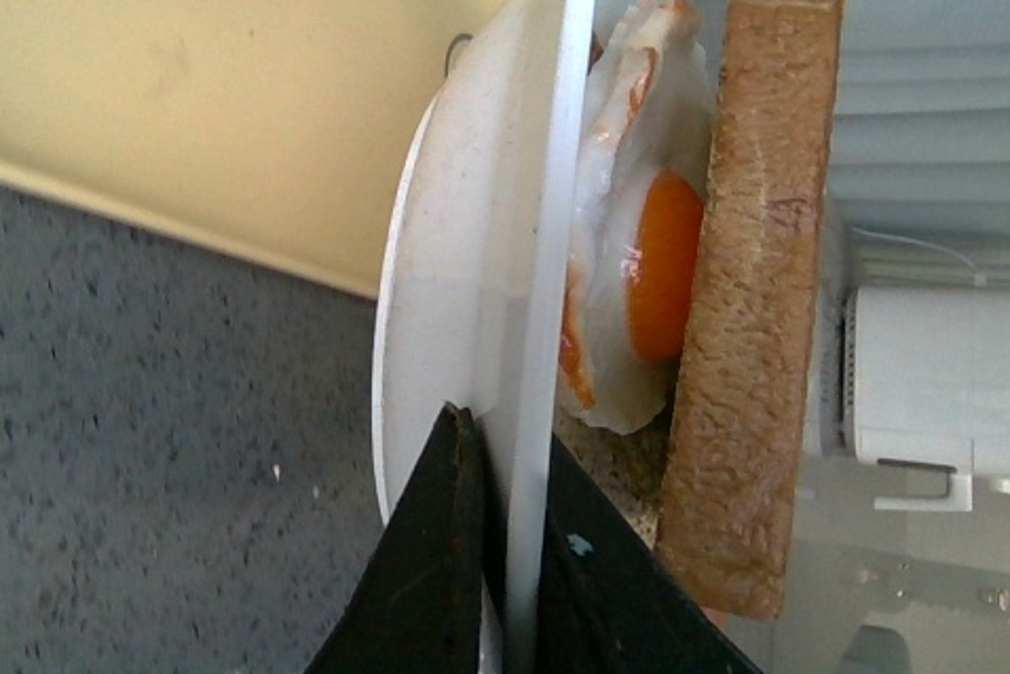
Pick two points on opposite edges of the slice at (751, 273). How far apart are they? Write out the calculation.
True size ≈ 1.5 cm
Edge pixels: (699, 267), (816, 281)
Apparent size = √((816 - 699)² + (281 - 267)²) = 118 px
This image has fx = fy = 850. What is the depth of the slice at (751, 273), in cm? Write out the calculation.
Distance from the camera = focal length × true size / apparent size = 850 × 1.5 / 118 = 10.8 cm
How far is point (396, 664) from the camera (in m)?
0.063
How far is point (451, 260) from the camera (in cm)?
11.2
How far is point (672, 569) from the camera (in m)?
0.111
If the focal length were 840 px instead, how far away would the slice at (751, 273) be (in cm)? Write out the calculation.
Distance from the camera = focal length × true size / apparent size = 840 × 1.5 / 118 = 10.7 cm
